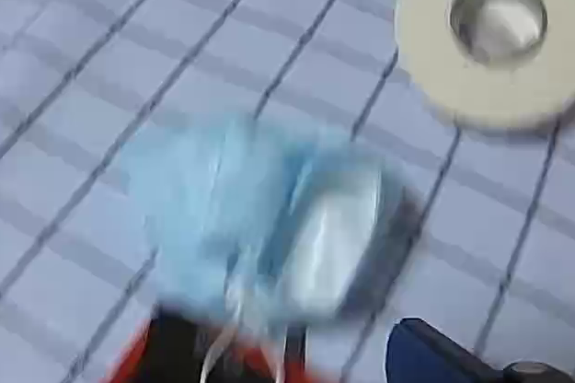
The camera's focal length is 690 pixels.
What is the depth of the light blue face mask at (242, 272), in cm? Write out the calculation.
Actual size ~ 7.4 cm
Endpoints: (159, 297), (381, 232)
Apparent size = sqrt((381 - 159)**2 + (297 - 232)**2) = 231 px
Distance from the camera = focal length * actual size / apparent size = 690 * 7.4 / 231 = 22.1 cm
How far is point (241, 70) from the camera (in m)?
0.29
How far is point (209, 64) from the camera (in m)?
0.30
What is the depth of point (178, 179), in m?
0.24
